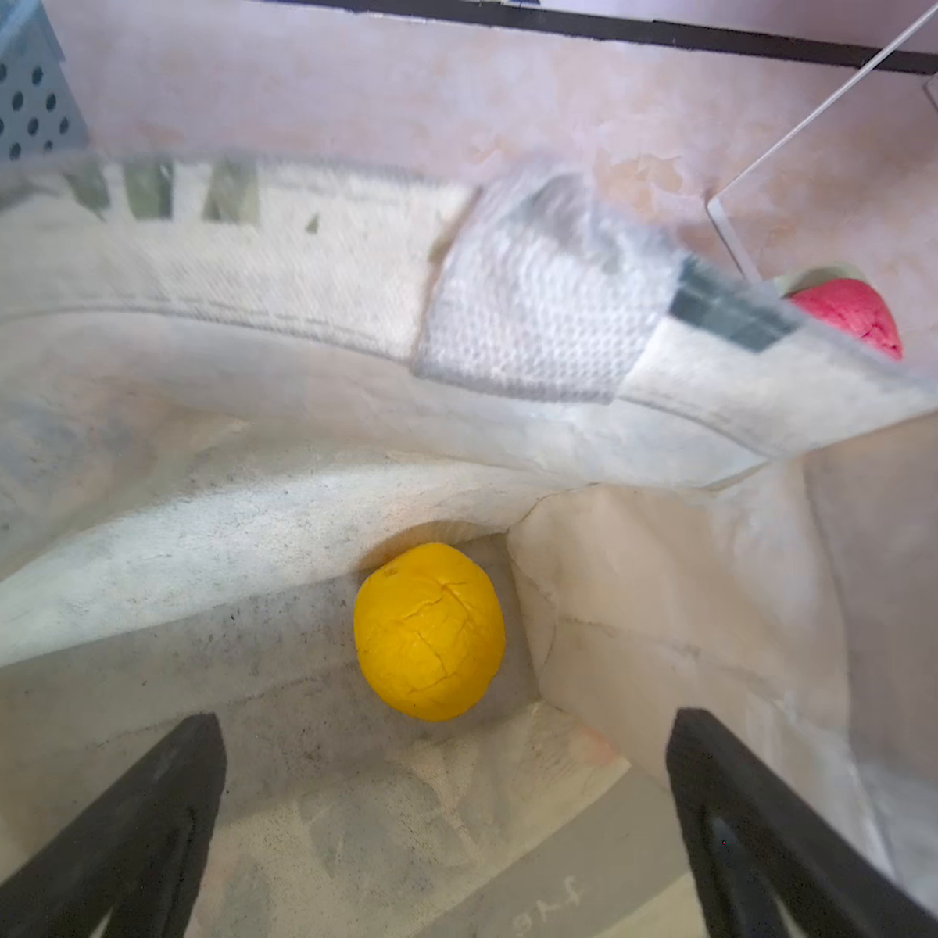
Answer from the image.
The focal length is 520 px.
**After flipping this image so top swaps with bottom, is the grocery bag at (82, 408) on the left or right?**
left

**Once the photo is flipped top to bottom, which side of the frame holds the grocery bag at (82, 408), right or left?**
left

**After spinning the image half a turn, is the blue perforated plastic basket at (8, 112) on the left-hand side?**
no

